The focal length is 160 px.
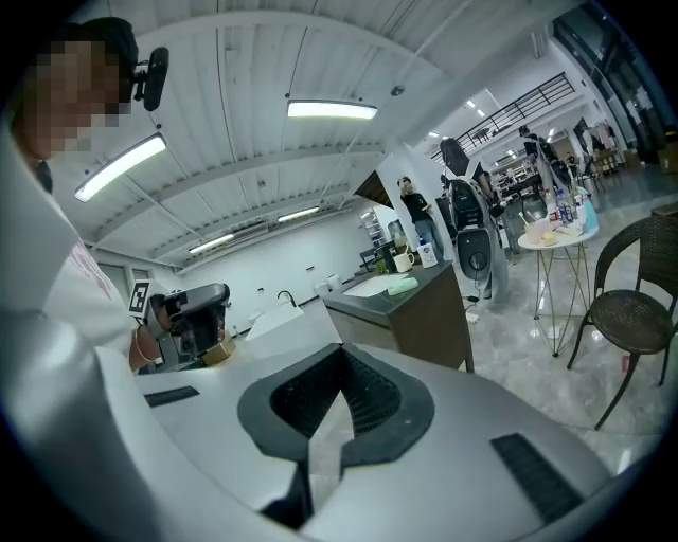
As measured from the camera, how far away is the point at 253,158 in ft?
6.542

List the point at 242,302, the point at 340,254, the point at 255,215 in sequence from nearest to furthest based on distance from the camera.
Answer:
1. the point at 255,215
2. the point at 242,302
3. the point at 340,254

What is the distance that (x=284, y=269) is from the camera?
492.8 centimetres

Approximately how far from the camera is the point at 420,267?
0.835 metres

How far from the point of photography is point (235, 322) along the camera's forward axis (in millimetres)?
4285

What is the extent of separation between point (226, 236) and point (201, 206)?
1.154 meters

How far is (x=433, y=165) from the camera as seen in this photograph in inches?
152.53

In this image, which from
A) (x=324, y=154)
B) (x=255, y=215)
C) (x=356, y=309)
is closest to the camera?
(x=356, y=309)

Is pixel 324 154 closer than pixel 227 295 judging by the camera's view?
No

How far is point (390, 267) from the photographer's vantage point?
102.9cm

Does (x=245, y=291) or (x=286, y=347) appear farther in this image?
(x=245, y=291)

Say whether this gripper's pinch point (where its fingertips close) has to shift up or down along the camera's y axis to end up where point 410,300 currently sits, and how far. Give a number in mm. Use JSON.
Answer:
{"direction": "down", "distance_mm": 77}

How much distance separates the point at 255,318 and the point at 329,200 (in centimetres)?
420.5

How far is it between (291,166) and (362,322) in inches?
121.75

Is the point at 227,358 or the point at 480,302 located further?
the point at 227,358

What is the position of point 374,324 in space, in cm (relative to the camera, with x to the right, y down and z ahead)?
(13.3, 24.3, 61.8)

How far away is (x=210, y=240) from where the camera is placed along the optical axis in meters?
3.260

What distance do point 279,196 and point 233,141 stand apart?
205.6 cm

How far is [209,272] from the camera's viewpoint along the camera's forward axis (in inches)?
161.98

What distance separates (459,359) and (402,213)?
342.5 cm

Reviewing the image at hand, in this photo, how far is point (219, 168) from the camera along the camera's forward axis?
1796 millimetres

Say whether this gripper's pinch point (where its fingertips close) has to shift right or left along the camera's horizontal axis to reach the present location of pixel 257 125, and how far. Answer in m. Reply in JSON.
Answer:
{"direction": "left", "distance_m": 1.031}

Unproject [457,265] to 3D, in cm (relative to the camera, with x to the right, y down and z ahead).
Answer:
(215.8, 1.1, 260.6)

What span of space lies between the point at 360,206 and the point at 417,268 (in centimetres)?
534.4

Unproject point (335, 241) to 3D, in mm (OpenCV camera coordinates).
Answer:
(-219, -797, 5524)

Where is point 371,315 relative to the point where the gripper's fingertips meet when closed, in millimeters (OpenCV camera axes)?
(123, 147, 493)

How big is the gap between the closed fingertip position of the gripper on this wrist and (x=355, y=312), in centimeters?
65.6
